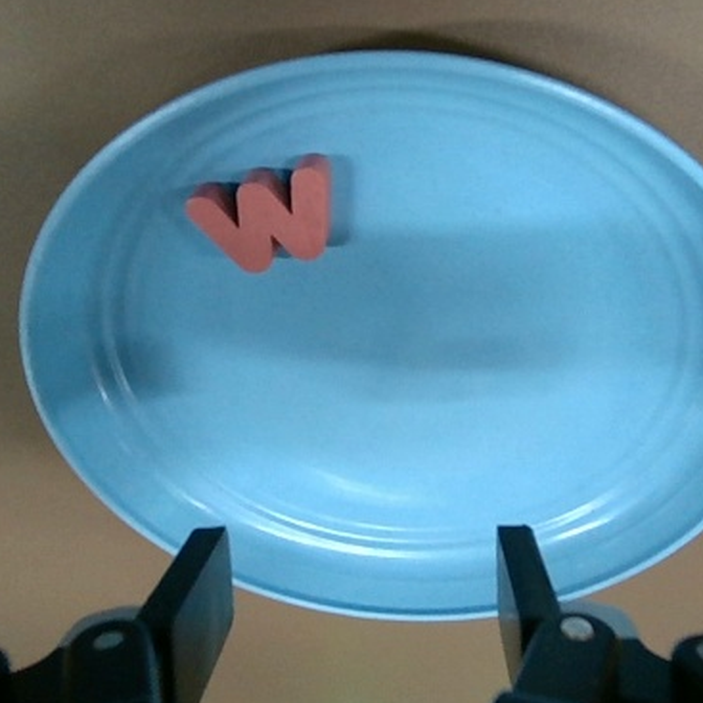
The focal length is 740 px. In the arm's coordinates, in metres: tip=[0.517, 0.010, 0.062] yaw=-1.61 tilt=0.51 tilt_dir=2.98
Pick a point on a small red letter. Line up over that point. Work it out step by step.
Small red letter: pixel (269, 215)
Going straight down, the gripper lands at: (387, 364)
Error right in the image ≈ -0.026 m
Error up in the image ≈ 0.053 m
Image right, in the arm's axes = (cos(yaw), sin(yaw)) = (cos(-1.61), sin(-1.61)) = (-0.039, -0.999)
Image up, in the arm's axes = (-sin(yaw), cos(yaw)) = (0.999, -0.039)
Move = error right × image right + error up × image up = -0.026 × (-0.039, -0.999) + 0.053 × (0.999, -0.039) = (0.054, 0.024) m
Target = tip + move = (0.517, 0.010) + (0.054, 0.024) = (0.571, 0.034) m
Distance to move = √(0.054² + 0.024²) = 0.059 m
Lined up before the move (within 0.02 m)? 0.059 ≥ 0.02, so no
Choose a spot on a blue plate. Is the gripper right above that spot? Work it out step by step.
Blue plate: pixel (533, 332)
Going straight down, the gripper lands at: (387, 364)
Error right in the image ≈ 0.041 m
Error up in the image ≈ 0.014 m
Image right, in the arm's axes = (cos(yaw), sin(yaw)) = (cos(-1.61), sin(-1.61)) = (-0.039, -0.999)
Image up, in the arm's axes = (-sin(yaw), cos(yaw)) = (0.999, -0.039)
Move = error right × image right + error up × image up = 0.041 × (-0.039, -0.999) + 0.014 × (0.999, -0.039) = (0.012, -0.042) m
Target = tip + move = (0.517, 0.010) + (0.012, -0.042) = (0.529, -0.032) m
Distance to move = √(0.012² + (-0.042)²) = 0.044 m
Lined up (within 0.02 m)? 0.044 ≥ 0.02, so no
